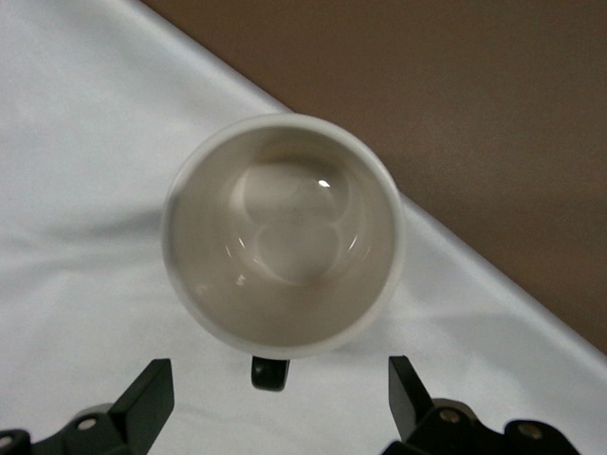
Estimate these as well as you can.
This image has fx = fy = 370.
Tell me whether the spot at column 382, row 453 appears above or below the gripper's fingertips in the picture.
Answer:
below
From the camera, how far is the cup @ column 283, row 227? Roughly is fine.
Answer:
around 0.22 m
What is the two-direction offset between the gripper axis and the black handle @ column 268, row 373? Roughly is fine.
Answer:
0.01 m to the left, 0.04 m down
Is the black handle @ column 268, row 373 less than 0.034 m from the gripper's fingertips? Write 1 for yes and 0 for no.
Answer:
0
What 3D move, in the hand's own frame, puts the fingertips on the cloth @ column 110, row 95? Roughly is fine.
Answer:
0.11 m to the left, 0.13 m up, 0.07 m forward
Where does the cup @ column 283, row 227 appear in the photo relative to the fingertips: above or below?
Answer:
above
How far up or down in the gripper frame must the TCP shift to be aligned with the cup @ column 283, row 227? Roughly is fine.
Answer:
0.05 m up
